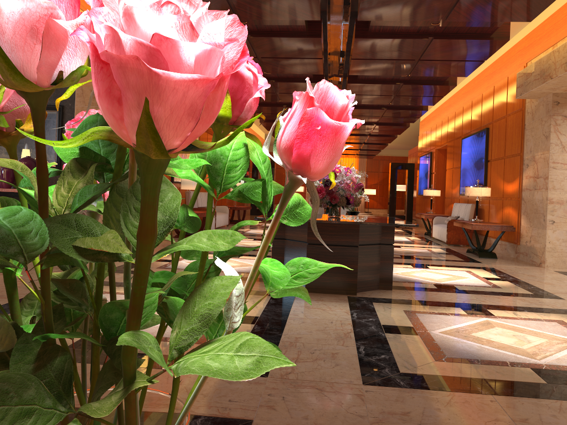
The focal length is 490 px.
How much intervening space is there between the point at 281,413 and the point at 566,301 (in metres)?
4.06

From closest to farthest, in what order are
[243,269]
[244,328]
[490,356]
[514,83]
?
1. [490,356]
2. [244,328]
3. [243,269]
4. [514,83]

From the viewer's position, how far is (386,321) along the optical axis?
12.9ft

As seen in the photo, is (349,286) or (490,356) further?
(349,286)

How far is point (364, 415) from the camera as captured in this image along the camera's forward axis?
222cm

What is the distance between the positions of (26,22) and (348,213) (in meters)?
11.2

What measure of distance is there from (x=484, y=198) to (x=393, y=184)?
1003 cm

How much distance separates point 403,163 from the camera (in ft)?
67.8

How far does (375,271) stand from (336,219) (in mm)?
754

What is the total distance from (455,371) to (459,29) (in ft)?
17.7

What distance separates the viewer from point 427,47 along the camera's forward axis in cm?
743

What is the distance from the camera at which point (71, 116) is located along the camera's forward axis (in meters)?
9.80

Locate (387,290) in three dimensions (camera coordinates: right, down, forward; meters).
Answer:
(1.11, 1.05, 5.26)

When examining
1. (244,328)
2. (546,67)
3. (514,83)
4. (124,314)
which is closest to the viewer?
(124,314)

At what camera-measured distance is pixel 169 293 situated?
400 mm

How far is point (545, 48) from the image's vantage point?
26.0 ft

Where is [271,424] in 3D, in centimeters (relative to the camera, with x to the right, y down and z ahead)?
(-5, 99, 210)

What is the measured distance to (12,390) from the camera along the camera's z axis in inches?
9.5

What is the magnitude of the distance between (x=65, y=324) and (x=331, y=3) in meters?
8.45

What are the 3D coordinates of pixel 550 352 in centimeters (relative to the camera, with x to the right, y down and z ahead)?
(179, 107, 329)

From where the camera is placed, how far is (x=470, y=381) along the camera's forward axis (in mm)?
2702

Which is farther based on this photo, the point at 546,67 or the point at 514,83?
the point at 514,83
